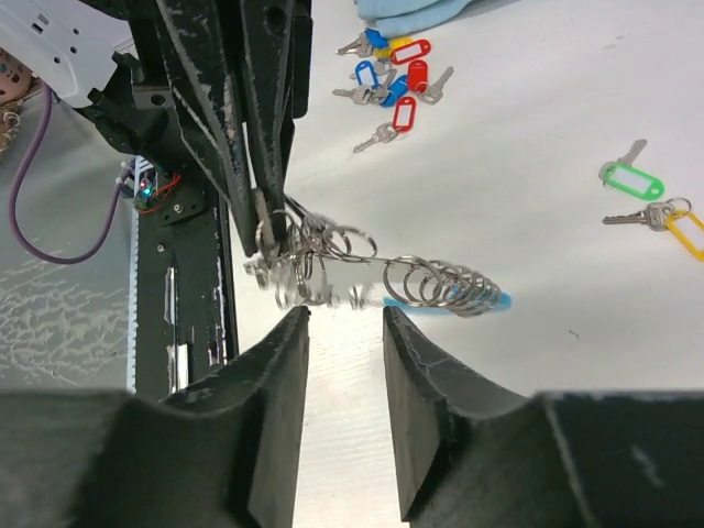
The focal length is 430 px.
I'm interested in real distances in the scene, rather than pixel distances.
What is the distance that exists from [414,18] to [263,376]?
1.799 feet

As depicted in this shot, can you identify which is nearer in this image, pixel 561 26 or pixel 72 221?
pixel 561 26

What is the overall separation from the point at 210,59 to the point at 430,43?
0.43 metres

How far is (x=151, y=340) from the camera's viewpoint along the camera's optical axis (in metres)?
0.48

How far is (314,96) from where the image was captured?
536mm

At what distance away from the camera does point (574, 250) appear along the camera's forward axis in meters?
0.37

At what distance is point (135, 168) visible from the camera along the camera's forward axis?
0.59 meters

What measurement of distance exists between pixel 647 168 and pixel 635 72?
0.11 m

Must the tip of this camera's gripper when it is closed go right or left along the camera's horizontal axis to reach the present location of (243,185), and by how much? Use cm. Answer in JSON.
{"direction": "left", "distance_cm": 3.6}

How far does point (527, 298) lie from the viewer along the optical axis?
1.206 feet

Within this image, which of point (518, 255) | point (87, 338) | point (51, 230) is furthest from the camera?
point (51, 230)

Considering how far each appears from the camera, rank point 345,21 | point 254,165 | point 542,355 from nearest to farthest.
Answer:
point 254,165 < point 542,355 < point 345,21

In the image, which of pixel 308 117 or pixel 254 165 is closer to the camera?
pixel 254 165

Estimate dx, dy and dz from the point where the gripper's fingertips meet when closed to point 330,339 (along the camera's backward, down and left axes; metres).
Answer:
(-0.264, 0.054, 0.019)

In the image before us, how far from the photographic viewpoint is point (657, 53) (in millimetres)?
408

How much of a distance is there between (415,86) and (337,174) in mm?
133

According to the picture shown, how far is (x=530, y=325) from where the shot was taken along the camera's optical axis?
1.178 ft

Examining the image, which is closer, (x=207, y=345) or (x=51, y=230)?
(x=207, y=345)

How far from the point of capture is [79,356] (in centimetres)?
50.5

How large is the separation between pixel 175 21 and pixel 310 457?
0.35 metres

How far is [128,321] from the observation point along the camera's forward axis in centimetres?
49.9

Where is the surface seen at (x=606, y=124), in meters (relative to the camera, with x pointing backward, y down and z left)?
(-0.400, -0.132, -0.240)

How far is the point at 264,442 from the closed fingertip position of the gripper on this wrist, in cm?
8.8

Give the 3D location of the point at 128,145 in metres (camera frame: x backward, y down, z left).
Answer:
(-0.472, -0.133, 0.248)

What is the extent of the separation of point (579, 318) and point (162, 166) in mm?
488

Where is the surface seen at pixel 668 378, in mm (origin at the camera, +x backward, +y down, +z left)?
(-315, 84, -234)

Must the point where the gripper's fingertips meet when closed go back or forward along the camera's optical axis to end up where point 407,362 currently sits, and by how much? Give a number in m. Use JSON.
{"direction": "back", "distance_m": 0.055}
